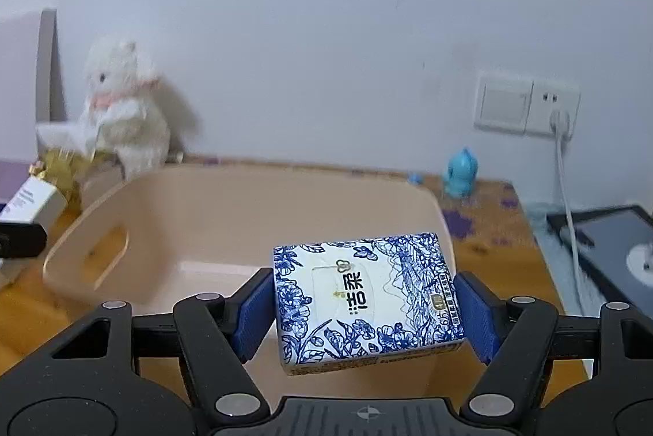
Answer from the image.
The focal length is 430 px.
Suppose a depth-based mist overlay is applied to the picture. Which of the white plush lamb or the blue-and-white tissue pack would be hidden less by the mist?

The blue-and-white tissue pack

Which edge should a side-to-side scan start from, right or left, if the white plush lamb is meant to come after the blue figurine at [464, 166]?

Right

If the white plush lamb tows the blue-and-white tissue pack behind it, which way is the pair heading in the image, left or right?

Left

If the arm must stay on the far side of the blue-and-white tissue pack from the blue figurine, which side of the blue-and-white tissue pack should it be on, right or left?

Left

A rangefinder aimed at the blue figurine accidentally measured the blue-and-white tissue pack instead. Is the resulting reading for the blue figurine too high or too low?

Too low

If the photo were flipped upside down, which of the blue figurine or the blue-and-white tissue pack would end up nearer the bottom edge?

The blue figurine

